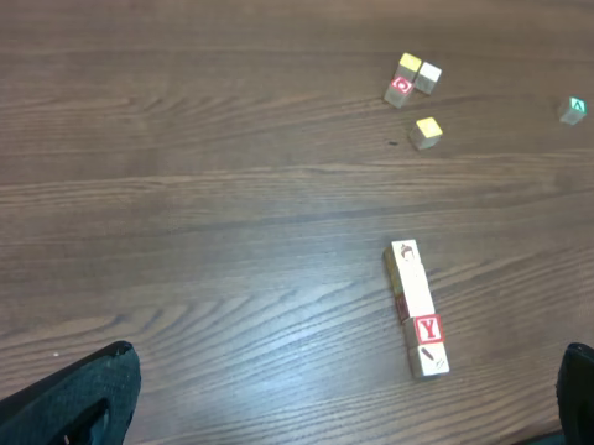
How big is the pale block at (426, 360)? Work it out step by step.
Real size ≈ 4.0 cm
Endpoints: (409, 364), (446, 357)
Apparent size = √((446 − 409)² + (364 − 357)²) = 38 px
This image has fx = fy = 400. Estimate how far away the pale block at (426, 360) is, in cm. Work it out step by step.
Distance = focal length × real size ÷ apparent size = 400 × 4.0 ÷ 38 = 42.1 cm
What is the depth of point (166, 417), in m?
0.370
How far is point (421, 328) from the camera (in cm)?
43.2
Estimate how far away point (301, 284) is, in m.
0.454
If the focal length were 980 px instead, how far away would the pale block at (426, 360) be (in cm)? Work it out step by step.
Distance = focal length × real size ÷ apparent size = 980 × 4.0 ÷ 38 = 103.2 cm
